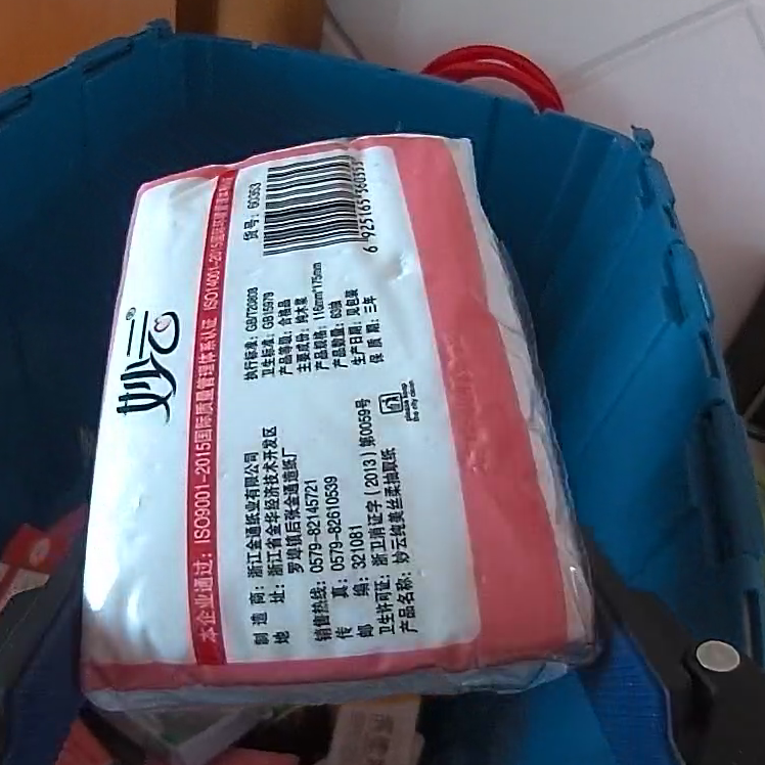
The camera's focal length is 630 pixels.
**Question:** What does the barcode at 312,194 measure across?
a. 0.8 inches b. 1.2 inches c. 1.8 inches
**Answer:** a

